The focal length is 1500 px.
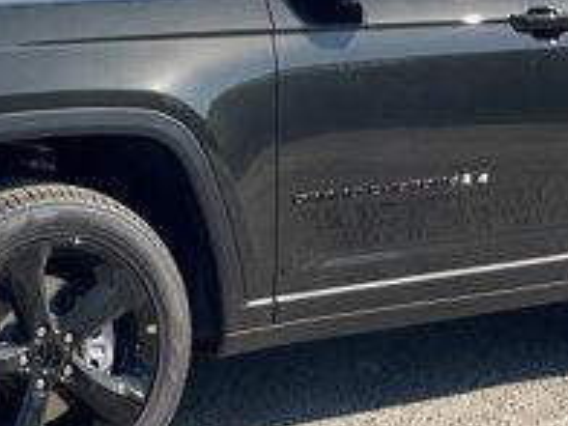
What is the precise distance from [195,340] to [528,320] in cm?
220

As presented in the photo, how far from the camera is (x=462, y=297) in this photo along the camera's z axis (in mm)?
4311

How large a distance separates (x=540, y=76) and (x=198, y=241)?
1168mm

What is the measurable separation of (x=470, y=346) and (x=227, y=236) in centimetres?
186

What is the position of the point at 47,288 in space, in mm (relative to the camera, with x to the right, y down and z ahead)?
(-572, 182, 3603)

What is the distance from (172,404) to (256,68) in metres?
0.87

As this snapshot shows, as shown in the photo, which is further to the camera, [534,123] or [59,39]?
[534,123]

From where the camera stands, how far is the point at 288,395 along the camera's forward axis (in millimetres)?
4738

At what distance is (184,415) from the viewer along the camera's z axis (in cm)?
449

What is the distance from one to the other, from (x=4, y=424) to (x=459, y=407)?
1.63 m

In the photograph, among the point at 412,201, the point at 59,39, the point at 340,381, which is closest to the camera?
the point at 59,39

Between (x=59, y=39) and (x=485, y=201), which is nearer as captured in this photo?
(x=59, y=39)

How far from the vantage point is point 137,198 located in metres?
3.89

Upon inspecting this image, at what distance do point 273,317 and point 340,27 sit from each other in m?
0.78

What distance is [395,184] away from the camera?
4.07 meters

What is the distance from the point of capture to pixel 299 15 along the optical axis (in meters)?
3.87

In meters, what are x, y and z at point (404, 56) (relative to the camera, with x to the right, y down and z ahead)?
(0.32, -0.42, 4.03)

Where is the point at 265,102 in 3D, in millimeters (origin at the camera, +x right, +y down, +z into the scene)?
(-48, -278, 3775)

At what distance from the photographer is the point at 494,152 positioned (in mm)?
4262

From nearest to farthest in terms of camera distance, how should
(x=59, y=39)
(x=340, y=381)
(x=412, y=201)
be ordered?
1. (x=59, y=39)
2. (x=412, y=201)
3. (x=340, y=381)

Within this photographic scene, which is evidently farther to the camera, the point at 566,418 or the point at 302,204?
the point at 566,418

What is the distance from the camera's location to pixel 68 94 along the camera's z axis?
3.47 m

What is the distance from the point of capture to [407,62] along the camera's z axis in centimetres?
403
